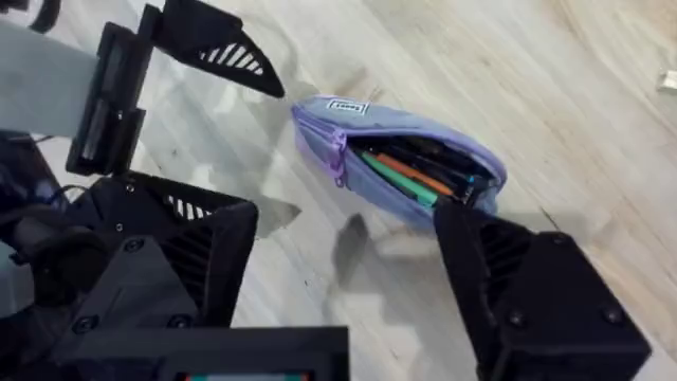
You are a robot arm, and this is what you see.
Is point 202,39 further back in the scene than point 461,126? no
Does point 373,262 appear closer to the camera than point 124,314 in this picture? no
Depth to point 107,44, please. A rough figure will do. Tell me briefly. The depth of point 107,44 is 262 millimetres.
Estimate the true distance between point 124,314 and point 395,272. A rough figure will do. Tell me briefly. The Euclidean distance from point 124,314 to point 395,272 measures 326 millimetres.
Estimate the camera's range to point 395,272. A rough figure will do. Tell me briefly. Point 395,272 has a depth from the camera of 413 millimetres.
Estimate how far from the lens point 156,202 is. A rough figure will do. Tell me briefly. Along the camera's viewing axis, point 156,202 is 289 millimetres out.
